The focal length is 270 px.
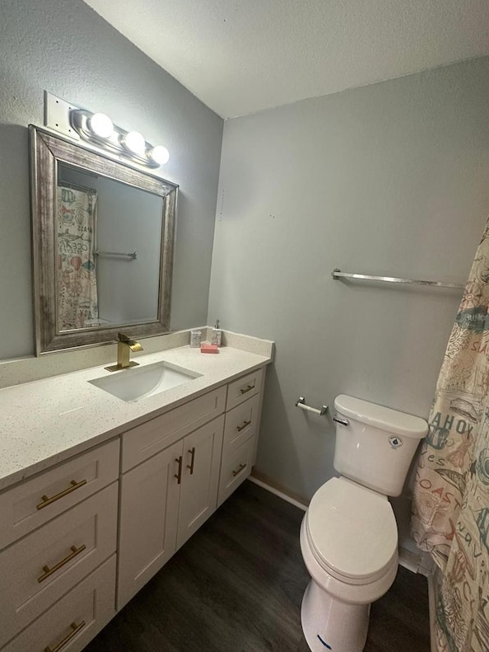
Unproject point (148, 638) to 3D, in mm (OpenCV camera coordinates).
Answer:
(-364, 1183, 1085)

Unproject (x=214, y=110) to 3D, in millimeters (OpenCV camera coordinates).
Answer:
(-187, -1351, 1671)

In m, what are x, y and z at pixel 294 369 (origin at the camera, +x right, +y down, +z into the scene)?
(0.31, 0.26, 1.70)

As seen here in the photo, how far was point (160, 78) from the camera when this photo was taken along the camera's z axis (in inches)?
53.7

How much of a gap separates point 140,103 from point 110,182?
0.43 meters

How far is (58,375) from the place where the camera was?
1.20 m

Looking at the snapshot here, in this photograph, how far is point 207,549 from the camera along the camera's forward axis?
4.73ft

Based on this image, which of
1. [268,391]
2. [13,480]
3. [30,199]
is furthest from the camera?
[268,391]

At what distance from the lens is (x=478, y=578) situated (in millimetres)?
753

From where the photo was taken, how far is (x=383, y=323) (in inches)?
55.4

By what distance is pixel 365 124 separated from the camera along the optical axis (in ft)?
4.45

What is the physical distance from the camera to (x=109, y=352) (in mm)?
1395

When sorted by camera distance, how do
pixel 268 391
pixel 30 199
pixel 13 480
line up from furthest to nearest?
pixel 268 391
pixel 30 199
pixel 13 480

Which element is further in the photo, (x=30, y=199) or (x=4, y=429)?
(x=30, y=199)

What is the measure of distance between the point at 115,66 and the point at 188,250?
903mm

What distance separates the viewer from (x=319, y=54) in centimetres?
118

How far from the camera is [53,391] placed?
1.08 m

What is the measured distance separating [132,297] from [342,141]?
4.57 feet

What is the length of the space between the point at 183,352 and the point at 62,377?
2.20 ft

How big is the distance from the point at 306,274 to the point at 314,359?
1.64ft

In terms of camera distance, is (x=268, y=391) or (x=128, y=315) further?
(x=268, y=391)

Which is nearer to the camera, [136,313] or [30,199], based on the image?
[30,199]

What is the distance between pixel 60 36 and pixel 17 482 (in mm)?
1518
